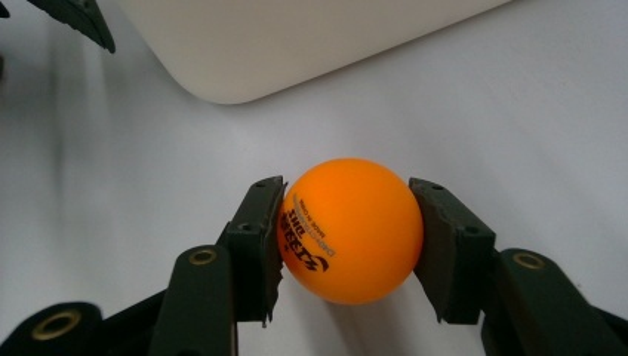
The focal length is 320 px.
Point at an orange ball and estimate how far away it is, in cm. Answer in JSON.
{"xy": [350, 224], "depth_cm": 6.3}
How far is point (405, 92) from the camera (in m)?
0.16
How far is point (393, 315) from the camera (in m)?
0.12
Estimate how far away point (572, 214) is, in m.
0.13
